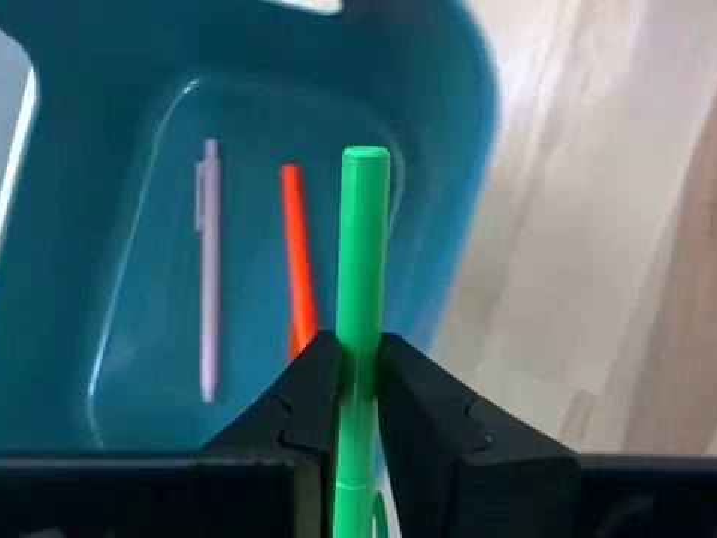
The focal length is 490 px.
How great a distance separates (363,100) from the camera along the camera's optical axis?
252mm

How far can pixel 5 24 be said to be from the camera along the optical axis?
0.567ft

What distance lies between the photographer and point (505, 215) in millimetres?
259

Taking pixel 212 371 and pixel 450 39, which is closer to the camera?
pixel 450 39

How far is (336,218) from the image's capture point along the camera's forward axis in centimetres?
26.5

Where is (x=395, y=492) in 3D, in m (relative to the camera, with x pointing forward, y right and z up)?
(0.091, 0.007, -0.042)

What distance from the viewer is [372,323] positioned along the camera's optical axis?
9.9 cm

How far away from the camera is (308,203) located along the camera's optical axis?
266 millimetres

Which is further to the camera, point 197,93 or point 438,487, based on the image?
point 197,93

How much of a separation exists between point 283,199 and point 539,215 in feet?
0.447

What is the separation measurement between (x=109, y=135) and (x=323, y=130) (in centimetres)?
11.3

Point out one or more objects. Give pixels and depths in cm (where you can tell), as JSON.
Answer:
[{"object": "teal bin", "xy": [439, 135]}, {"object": "green pen", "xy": [362, 256], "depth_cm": 9.5}]

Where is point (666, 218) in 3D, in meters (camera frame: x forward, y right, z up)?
(0.254, 0.154, 0.025)

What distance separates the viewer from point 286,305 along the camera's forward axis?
26.9 cm

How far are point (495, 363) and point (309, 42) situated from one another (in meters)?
0.185

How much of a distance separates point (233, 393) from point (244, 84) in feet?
0.570

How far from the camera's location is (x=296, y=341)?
0.269 metres
